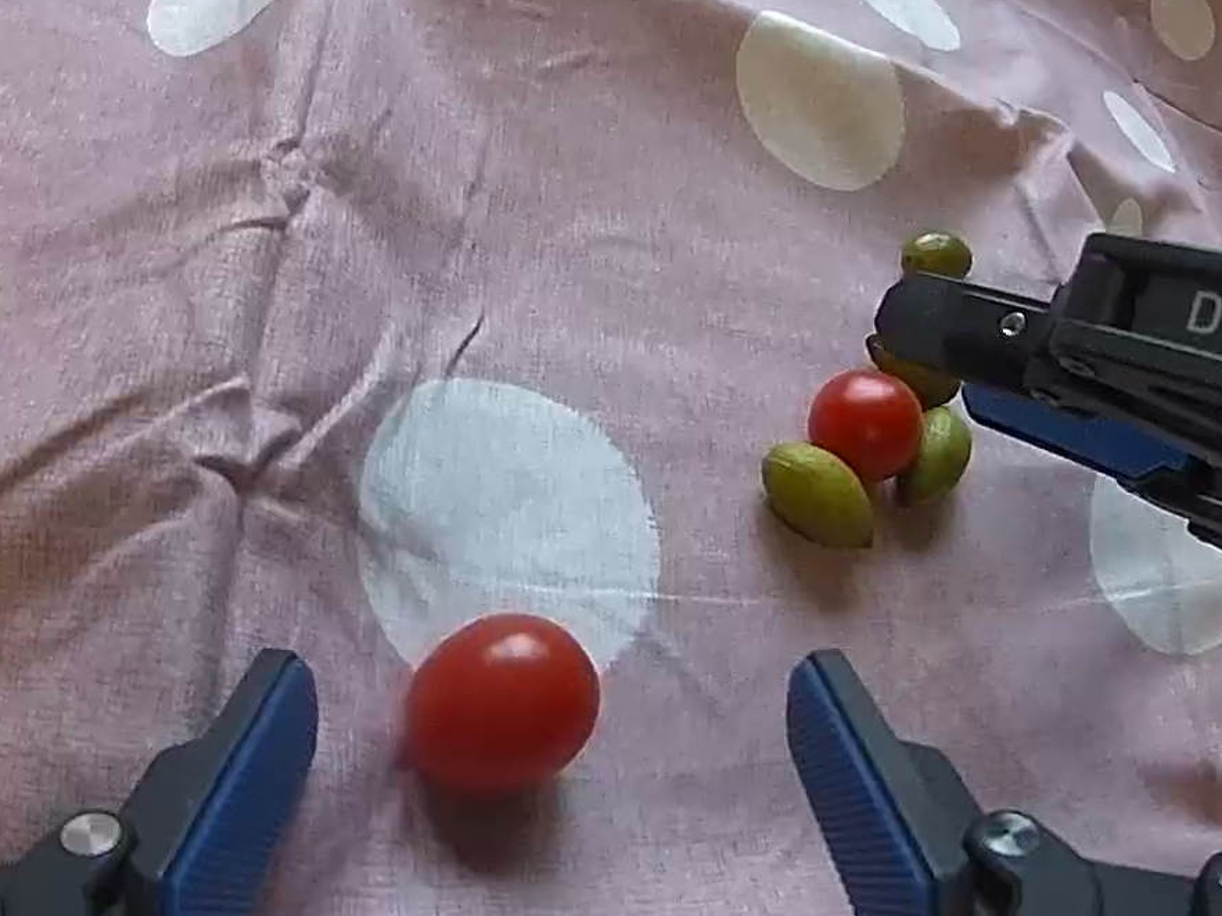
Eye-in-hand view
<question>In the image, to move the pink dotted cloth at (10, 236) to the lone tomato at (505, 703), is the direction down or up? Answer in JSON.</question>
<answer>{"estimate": "down"}</answer>
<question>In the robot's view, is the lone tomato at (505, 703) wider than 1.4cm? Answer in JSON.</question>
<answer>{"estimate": true}</answer>
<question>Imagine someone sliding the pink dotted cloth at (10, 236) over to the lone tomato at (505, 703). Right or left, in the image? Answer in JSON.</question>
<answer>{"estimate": "right"}</answer>
